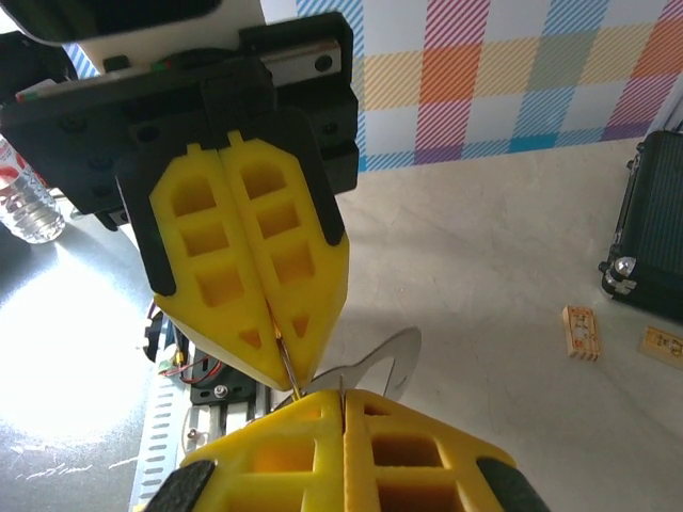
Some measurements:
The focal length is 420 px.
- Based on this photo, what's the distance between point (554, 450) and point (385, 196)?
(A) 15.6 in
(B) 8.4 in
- (A)
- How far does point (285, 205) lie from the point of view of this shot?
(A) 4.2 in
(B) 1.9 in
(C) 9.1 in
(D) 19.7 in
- (A)
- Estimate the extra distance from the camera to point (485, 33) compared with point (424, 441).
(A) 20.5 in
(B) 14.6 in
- (A)
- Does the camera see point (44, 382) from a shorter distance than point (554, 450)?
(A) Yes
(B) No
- (B)
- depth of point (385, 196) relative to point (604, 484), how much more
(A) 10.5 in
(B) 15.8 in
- (A)
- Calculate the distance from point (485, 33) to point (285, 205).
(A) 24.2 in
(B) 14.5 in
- (A)
